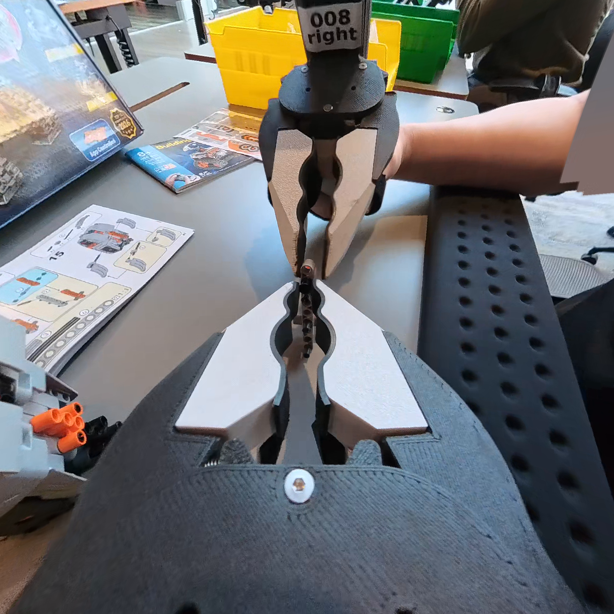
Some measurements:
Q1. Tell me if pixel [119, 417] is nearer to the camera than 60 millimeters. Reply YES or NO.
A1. NO

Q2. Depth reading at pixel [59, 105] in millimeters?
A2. around 262 millimeters

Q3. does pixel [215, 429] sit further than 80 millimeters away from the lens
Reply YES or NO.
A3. NO

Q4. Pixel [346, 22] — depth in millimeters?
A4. around 159 millimeters

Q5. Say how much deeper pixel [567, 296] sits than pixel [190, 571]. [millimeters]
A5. around 329 millimeters

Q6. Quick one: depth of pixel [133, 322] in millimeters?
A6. around 202 millimeters

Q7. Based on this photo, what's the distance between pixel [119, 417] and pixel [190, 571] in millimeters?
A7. around 160 millimeters

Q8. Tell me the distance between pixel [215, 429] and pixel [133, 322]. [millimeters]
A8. around 180 millimeters

